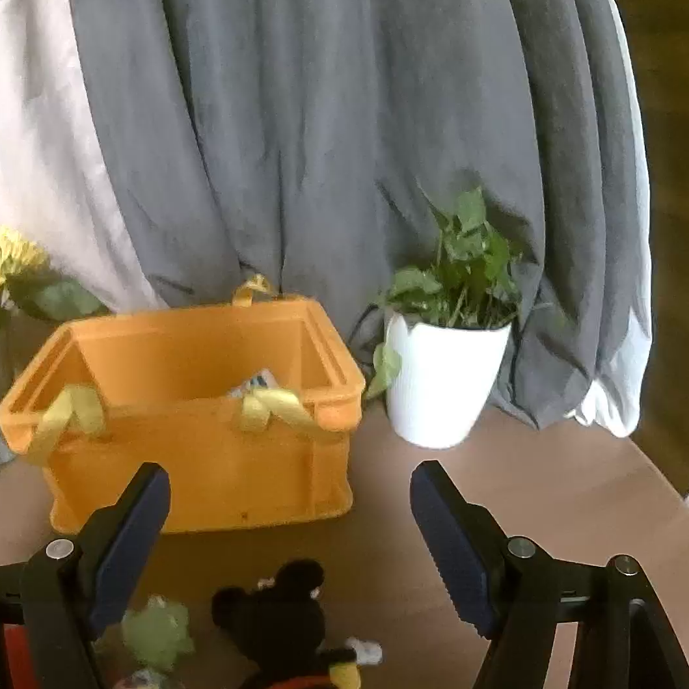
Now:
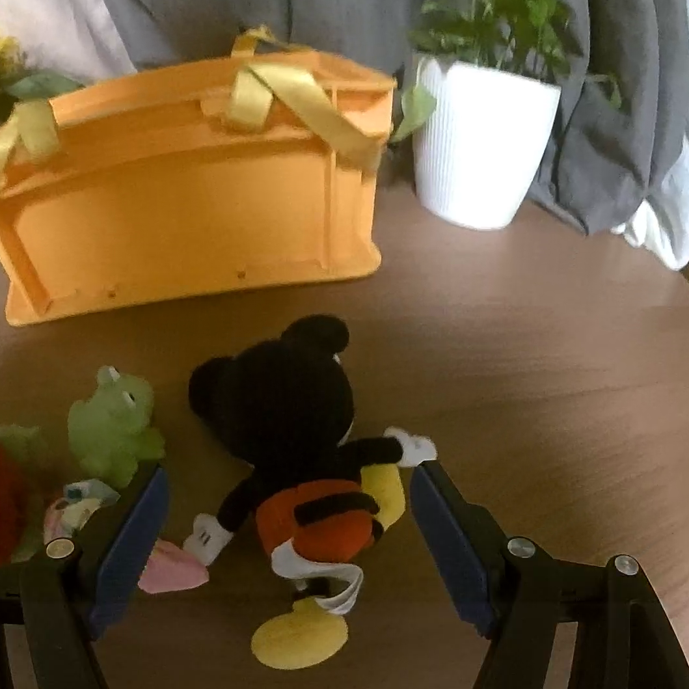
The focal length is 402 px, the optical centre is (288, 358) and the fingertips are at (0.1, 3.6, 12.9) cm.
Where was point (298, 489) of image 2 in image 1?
[289, 682]
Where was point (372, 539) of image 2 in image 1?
out of view
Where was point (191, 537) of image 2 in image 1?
out of view
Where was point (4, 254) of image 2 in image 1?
[52, 479]
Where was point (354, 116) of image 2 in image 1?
[331, 413]
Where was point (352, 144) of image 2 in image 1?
[330, 438]
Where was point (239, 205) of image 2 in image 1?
[244, 473]
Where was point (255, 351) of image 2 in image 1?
[259, 592]
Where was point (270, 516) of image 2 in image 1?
out of view
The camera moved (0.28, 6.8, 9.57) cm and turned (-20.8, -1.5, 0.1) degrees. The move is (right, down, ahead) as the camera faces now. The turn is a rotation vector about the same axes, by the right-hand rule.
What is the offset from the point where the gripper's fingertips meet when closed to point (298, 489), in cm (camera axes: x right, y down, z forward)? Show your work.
Same point in image 1: (289, 682)
Lens distortion: too large to triangulate
Depth by eye ≈ 13.8 cm
Right of the camera ≈ 0.4 cm
Down from the camera ≈ 4.7 cm
Offset = (right, down, depth) - fingertips = (0.4, 4.7, 13.8) - (0.1, 3.6, 12.9) = (0.3, 1.1, 0.9) cm
Between the fingers? maybe
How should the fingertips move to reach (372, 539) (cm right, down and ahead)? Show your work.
Same point in image 1: out of view, so can't triangulate
Depth by eye ≈ 14.7 cm
Right of the camera ≈ 3.4 cm
Down from the camera ≈ 7.3 cm
Offset = (right, down, depth) - fingertips = (3.4, 7.3, 14.7) - (0.1, 3.6, 12.9) = (3.3, 3.7, 1.8) cm
Between the fingers? no
